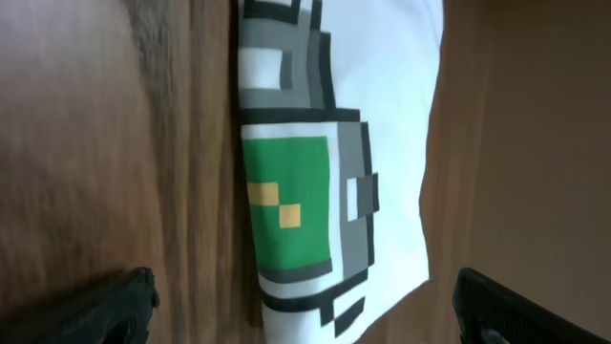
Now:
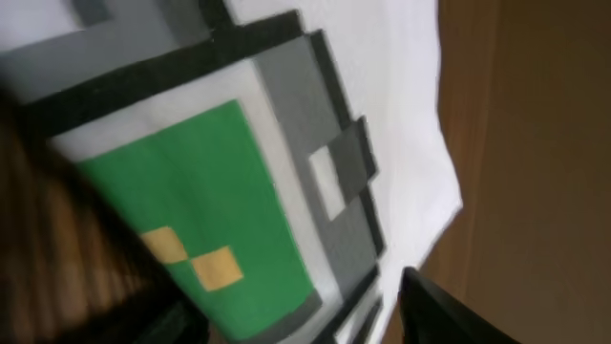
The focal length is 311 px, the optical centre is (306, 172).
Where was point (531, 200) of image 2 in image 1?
[513, 222]
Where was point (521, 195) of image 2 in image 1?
[506, 218]
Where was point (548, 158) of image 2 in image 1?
[526, 189]
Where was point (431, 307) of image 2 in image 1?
on the gripper
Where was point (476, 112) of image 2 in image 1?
[470, 151]
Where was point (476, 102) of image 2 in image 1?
[470, 144]
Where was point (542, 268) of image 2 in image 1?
[523, 279]
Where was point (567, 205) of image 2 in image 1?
[541, 227]
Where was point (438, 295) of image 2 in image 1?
on the gripper
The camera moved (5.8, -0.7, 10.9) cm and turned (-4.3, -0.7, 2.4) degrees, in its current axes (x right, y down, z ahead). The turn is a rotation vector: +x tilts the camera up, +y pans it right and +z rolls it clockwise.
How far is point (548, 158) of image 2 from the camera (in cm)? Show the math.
Same point in image 1: (526, 189)
Lens distortion: small
Corrected for the turn = (526, 189) rotated by (4.3, 0.7, -2.4) degrees = (532, 156)
Parallax in x = 532 - 548 = -16 px
Pixels from centre = 532 - 306 = 226 px
Depth = (focal length * move right - pixels from centre * move ahead) / parallax = (311 * 5.8 - 226 * 10.9) / (-16) = (1803.8 - 2463.4) / (-16) = -659.6 / (-16) = 41.2 cm
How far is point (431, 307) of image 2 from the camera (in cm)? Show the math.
Same point in image 1: it moves with the camera, so can't triangulate
Depth ~ 7.3 cm
